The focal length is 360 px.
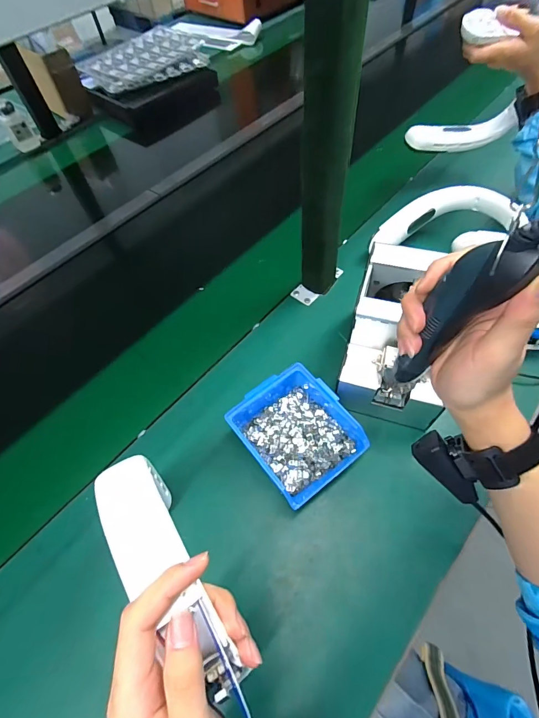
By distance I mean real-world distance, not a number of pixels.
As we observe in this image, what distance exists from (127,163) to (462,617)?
72.75 inches

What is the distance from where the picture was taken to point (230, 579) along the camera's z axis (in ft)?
1.32

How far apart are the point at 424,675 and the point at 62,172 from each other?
138.2 cm

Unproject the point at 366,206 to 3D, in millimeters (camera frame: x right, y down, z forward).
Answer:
(258, -409, 952)

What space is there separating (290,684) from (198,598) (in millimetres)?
217

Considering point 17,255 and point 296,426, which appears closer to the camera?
point 296,426

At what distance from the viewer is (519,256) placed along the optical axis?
20.7cm

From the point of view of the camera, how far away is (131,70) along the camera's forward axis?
1.09 m

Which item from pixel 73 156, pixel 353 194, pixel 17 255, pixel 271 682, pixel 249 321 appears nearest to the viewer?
pixel 271 682

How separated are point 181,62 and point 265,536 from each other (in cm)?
137.0

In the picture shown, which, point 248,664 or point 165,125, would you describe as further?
point 165,125

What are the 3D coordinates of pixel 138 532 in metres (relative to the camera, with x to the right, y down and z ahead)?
(-0.092, 0.122, 0.249)

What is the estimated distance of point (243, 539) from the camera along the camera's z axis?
423 millimetres

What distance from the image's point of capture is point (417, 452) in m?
0.35

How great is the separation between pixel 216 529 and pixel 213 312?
35.7cm

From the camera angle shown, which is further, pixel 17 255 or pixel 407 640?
pixel 17 255

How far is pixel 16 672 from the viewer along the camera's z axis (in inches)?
15.15

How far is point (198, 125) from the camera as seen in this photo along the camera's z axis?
1467 mm

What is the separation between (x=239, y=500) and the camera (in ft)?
1.46

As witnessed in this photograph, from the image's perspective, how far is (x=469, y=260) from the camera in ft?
0.78

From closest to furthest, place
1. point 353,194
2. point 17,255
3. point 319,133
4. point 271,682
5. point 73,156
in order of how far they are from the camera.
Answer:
1. point 271,682
2. point 319,133
3. point 353,194
4. point 73,156
5. point 17,255

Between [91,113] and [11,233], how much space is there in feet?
1.47

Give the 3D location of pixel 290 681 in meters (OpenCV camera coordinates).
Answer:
(0.021, 0.323, 0.356)
